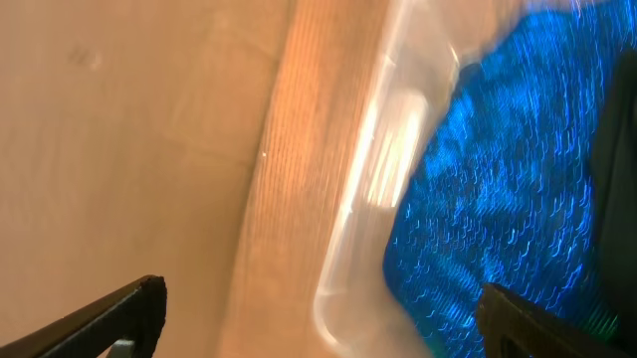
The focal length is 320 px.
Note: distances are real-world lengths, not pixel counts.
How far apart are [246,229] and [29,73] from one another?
0.879 ft

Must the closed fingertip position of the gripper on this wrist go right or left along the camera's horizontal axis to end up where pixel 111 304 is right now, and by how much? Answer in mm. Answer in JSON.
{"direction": "left", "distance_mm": 46}

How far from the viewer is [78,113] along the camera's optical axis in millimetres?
267

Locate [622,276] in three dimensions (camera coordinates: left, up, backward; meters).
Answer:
(-0.126, -0.041, -0.134)

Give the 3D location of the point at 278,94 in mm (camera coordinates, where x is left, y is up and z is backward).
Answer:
(57, 115, -437)

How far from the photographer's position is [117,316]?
2.91 inches

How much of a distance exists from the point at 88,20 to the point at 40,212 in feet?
0.528

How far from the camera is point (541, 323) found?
0.068m

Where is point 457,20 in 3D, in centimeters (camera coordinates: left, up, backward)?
(-14.1, 16.4, -32.9)

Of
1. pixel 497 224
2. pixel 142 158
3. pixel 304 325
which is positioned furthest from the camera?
pixel 304 325

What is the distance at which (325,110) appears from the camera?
1.295 ft

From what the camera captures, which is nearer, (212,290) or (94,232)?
(94,232)

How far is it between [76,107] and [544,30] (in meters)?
0.343

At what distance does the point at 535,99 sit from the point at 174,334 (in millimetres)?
423

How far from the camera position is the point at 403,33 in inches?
8.54

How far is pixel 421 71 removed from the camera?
239 millimetres

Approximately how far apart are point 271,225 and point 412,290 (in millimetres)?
244

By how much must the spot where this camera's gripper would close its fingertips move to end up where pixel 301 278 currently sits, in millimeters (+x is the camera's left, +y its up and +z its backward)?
(21, -82, -281)

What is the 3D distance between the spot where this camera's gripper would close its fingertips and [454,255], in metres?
0.119

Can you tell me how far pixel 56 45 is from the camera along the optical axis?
248 millimetres

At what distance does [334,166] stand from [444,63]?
0.544ft

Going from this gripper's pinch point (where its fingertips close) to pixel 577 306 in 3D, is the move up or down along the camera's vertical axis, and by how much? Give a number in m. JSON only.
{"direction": "down", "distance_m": 0.024}

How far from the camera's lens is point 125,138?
30.2cm

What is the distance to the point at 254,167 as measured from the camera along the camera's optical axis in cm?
44.5

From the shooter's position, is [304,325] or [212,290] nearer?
[304,325]

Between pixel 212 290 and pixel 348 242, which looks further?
pixel 212 290

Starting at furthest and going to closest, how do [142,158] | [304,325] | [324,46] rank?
1. [324,46]
2. [304,325]
3. [142,158]
